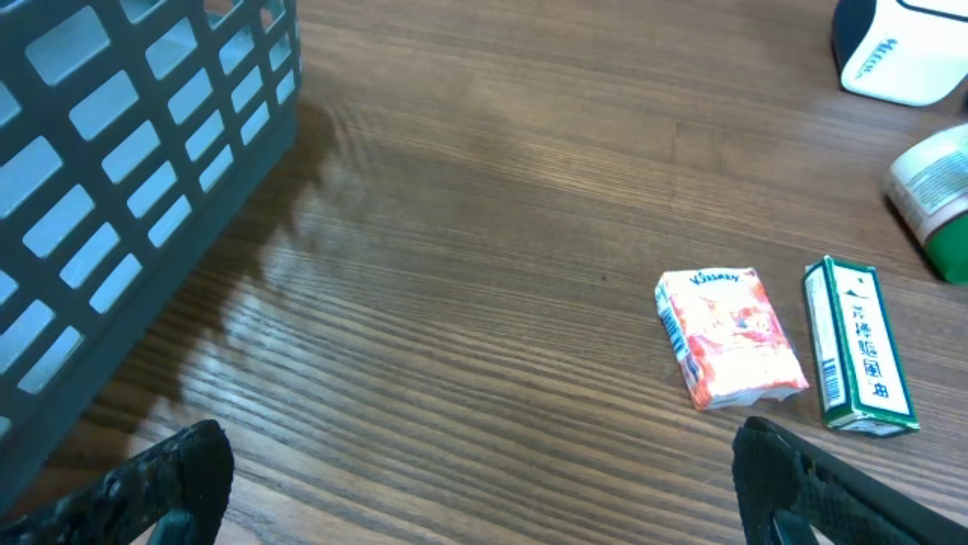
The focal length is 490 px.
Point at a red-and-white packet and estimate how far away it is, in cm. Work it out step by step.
Pixel: (728, 336)
Edge pixels: (703, 270), (754, 402)
Span in the image = √((754 - 703)² + (402 - 270)²) = 142 px
Real span ≈ 7.1 cm
Distance = focal length × real span / span in the image = 490 × 7.1 / 142 = 24.5 cm
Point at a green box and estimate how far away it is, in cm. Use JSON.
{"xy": [856, 364], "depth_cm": 24.7}
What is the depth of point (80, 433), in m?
0.22
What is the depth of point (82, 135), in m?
0.16
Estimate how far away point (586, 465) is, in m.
0.23
